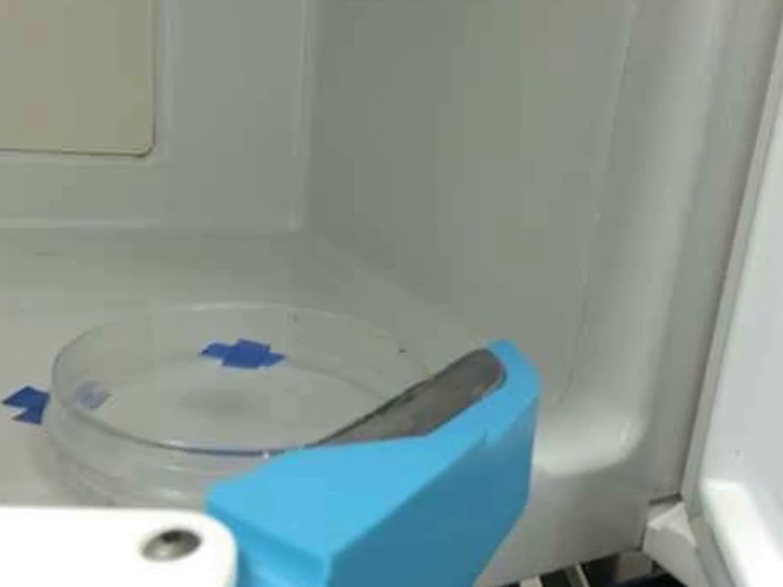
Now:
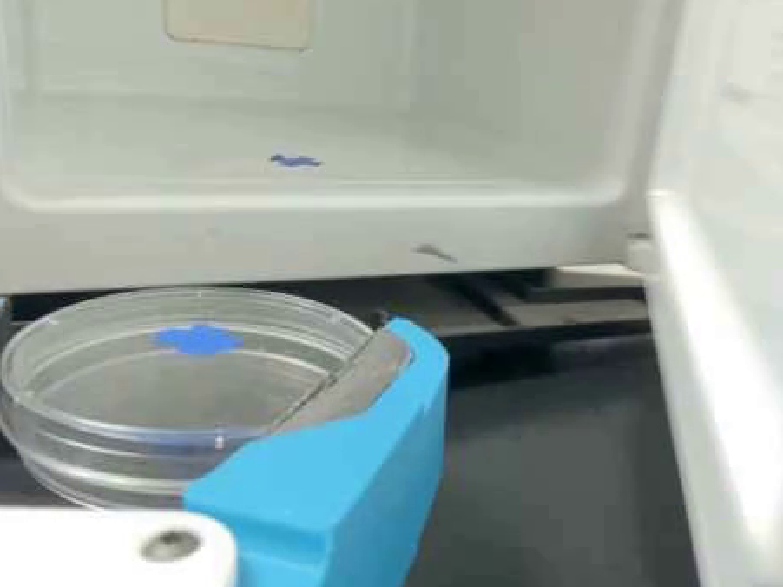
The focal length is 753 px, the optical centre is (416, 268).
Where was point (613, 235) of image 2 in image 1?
[619, 511]
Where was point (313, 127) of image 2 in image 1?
[136, 287]
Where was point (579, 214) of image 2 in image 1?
[566, 486]
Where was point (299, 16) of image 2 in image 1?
[134, 110]
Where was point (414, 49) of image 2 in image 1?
[304, 152]
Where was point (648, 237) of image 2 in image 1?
[678, 507]
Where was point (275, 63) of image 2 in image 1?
[99, 175]
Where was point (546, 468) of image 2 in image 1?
out of view
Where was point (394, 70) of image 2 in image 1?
[278, 180]
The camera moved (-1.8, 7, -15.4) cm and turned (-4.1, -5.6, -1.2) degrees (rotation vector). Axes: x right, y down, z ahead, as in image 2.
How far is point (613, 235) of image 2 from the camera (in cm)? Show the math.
Same point in image 1: (619, 511)
Lens distortion: small
Corrected for the turn = (619, 511) rotated by (4.1, 5.6, 1.2) degrees = (690, 464)
Parallax in y = 464 − 235 = 229 px
Pixels from centre = 464 − 268 = 196 px
Depth = (focal length × move down − pixels from centre × move ahead) / parallax = (753 × 7 − 196 × (-15.4)) / 229 = (5271 − (-3018.4)) / 229 = 8289.4 / 229 = 36.2 cm
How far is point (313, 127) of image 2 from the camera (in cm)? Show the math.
Same point in image 1: (136, 287)
Lens distortion: small
Corrected for the turn = (136, 287) rotated by (4.1, 5.6, 1.2) degrees = (217, 228)
Parallax in y = 228 − 127 = 101 px
Pixels from centre = 228 − 268 = -40 px
Depth = (focal length × move down − pixels from centre × move ahead) / parallax = (753 × 7 − (-40) × (-15.4)) / 101 = (5271 − 616) / 101 = 4655 / 101 = 46.1 cm
